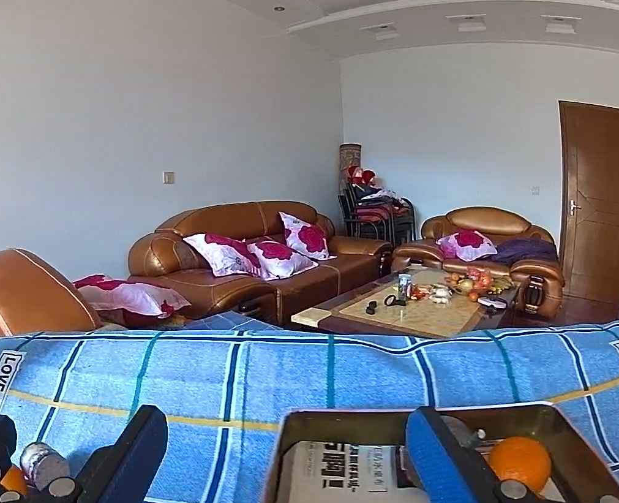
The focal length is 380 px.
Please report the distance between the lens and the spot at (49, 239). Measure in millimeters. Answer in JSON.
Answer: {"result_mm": 1884}
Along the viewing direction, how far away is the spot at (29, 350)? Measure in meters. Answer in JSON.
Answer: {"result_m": 0.29}
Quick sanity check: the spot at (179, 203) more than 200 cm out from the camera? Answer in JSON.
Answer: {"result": true}
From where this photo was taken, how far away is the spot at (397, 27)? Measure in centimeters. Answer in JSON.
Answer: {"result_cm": 353}
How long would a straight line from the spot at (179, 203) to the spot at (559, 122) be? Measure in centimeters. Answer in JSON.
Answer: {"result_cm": 389}
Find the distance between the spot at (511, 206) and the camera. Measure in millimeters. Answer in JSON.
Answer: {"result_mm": 3663}
